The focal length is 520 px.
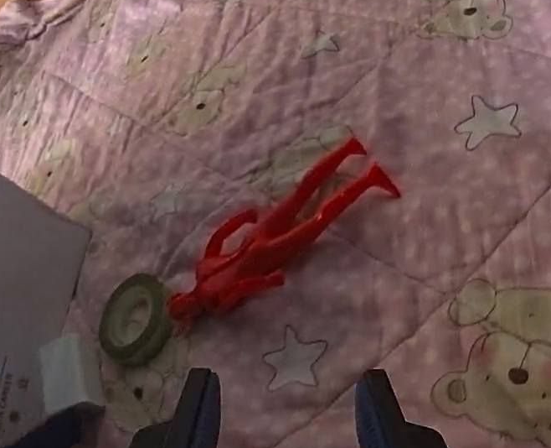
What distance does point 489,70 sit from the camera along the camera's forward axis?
0.697ft

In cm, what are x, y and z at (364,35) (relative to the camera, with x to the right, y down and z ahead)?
(4.9, -10.5, 27.1)

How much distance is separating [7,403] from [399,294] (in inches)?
8.75

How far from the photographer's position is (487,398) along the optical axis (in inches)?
5.89

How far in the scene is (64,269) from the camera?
0.998ft

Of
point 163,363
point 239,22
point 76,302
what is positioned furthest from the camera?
point 239,22

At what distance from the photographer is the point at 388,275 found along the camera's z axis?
0.194 m

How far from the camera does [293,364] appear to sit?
0.198 metres

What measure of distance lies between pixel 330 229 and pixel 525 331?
0.310 ft

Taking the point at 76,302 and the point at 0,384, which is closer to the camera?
the point at 0,384

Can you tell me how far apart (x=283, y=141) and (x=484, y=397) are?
0.163 metres

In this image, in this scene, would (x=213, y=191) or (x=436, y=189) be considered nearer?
(x=436, y=189)

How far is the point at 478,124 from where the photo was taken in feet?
0.664

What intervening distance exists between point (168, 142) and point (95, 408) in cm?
17.1

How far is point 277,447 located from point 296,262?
0.079 meters

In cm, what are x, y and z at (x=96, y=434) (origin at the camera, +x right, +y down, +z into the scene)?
(-9.3, 10.8, 24.0)

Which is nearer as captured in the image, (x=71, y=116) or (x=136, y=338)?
(x=136, y=338)

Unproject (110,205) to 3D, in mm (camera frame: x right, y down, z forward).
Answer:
(-108, -13, 327)

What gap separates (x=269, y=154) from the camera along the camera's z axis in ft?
0.870

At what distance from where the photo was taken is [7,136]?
0.508m

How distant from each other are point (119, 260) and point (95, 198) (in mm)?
73

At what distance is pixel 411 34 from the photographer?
0.824ft

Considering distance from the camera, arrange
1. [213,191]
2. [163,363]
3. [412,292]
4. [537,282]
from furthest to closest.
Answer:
[213,191], [163,363], [412,292], [537,282]
